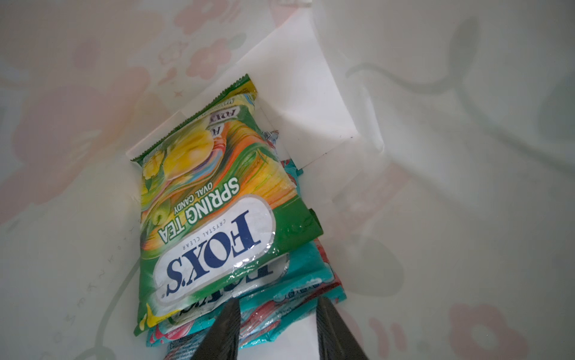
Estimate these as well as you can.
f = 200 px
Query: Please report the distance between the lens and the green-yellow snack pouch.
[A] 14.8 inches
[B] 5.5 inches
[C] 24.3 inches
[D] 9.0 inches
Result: B
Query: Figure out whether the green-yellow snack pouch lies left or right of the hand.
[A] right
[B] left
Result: B
